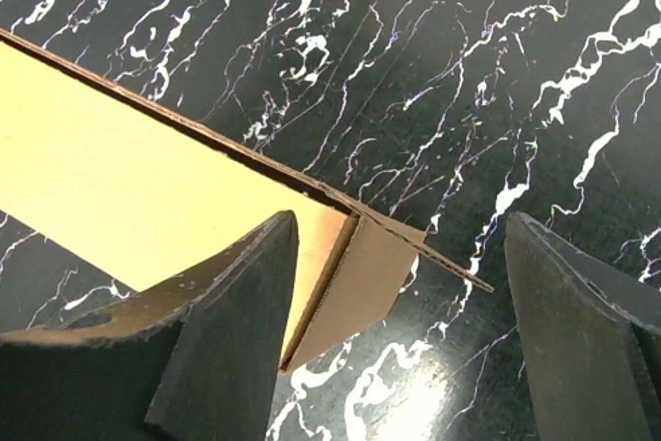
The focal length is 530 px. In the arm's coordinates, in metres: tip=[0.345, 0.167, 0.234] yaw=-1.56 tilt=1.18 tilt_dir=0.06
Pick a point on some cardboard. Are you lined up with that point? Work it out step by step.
Cardboard: at (126, 183)
Spot straight below the gripper: (440, 283)
Error right in the image ≈ -0.107 m
Error up in the image ≈ 0.024 m
Image right, in the arm's axes = (cos(yaw), sin(yaw)) = (cos(-1.56), sin(-1.56)) = (0.011, -1.000)
Image up, in the arm's axes = (-sin(yaw), cos(yaw)) = (1.000, 0.011)
Move = error right * image right + error up * image up = -0.107 * (0.011, -1.000) + 0.024 * (1.000, 0.011) = (0.023, 0.107) m
New position = tip + move = (0.345, 0.167) + (0.023, 0.107) = (0.368, 0.274) m
Distance to move = sqrt(0.023^2 + 0.107^2) = 0.109 m
Lined up (within 0.02 m)? 0.109 >= 0.02, so no
